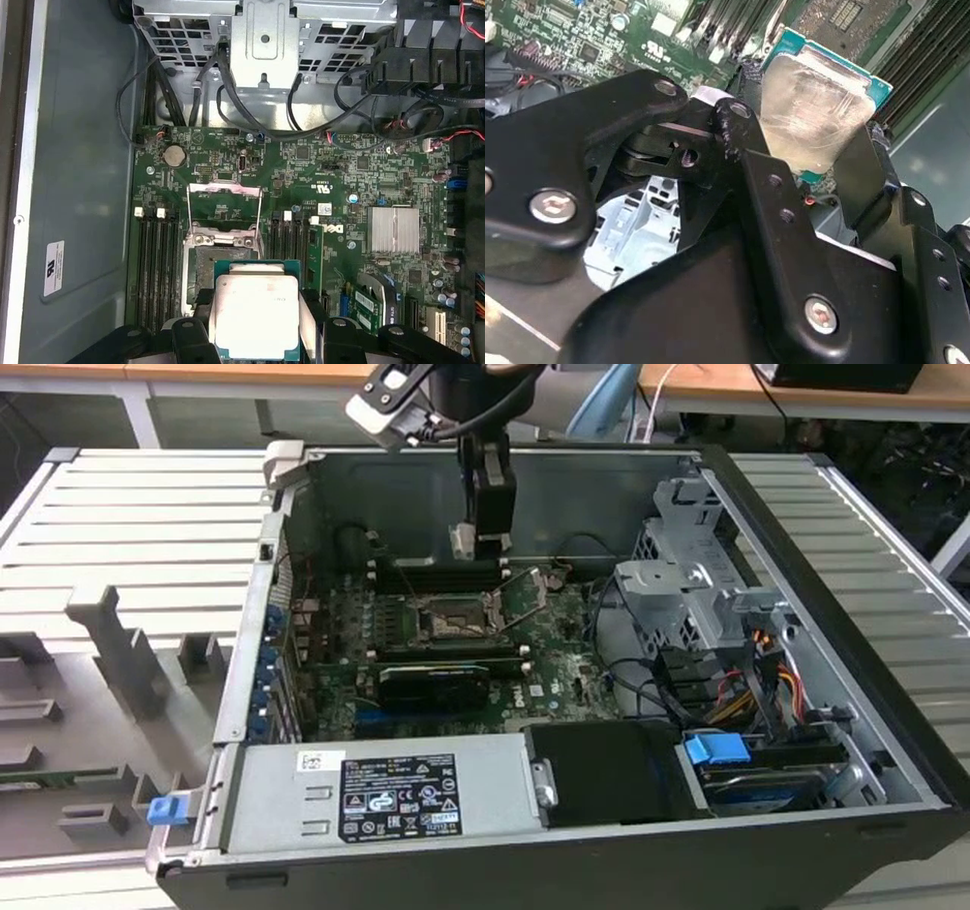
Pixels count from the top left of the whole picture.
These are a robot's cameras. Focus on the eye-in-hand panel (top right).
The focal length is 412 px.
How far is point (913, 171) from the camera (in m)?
0.280
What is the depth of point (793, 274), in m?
0.066
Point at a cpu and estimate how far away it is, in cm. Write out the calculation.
Position in the image: (813, 106)
Opposite edges: (761, 82), (852, 134)
Apparent span = sqrt((852 - 761)^2 + (134 - 82)^2) = 105 px
Physical span ≈ 3.9 cm
Distance = focal length * physical span / apparent span = 412 * 3.9 / 105 = 15.3 cm
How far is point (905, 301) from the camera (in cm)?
8.2
